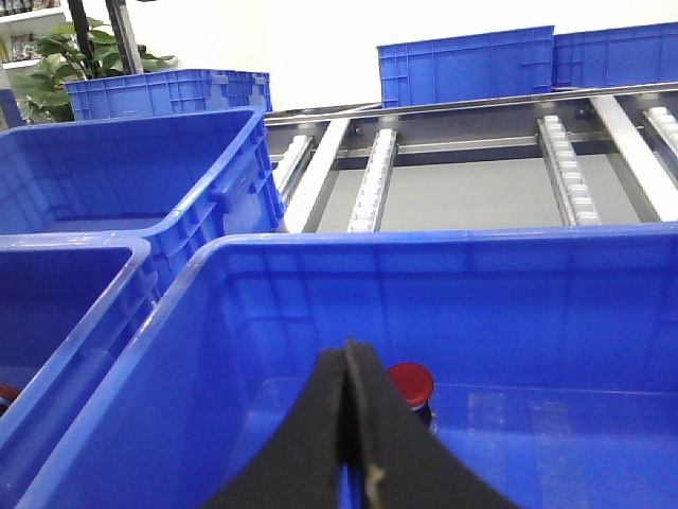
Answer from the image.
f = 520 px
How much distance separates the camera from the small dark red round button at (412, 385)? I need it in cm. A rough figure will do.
37 cm
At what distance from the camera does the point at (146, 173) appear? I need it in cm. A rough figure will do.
76 cm
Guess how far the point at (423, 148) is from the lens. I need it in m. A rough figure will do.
0.94 m
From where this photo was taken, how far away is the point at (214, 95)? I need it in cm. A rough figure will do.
157 cm
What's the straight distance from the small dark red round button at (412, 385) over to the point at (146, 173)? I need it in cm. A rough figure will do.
55 cm
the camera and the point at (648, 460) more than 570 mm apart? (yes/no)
No
